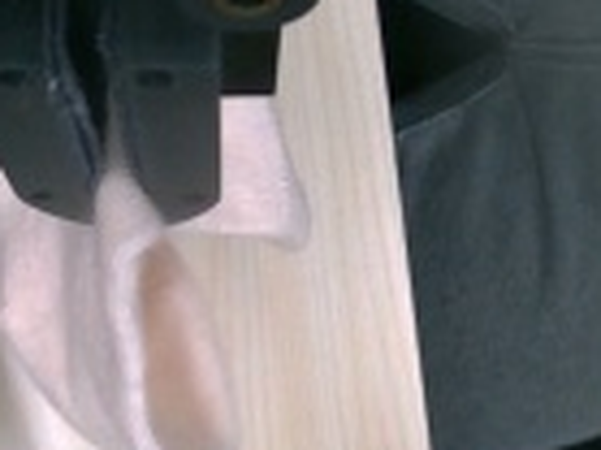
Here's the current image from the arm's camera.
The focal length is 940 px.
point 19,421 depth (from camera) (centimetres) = 28
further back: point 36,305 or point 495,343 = point 495,343
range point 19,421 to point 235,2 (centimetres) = 24
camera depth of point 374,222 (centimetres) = 31
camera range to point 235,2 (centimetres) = 7
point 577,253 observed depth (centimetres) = 42
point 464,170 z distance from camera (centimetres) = 43
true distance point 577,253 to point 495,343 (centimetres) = 5
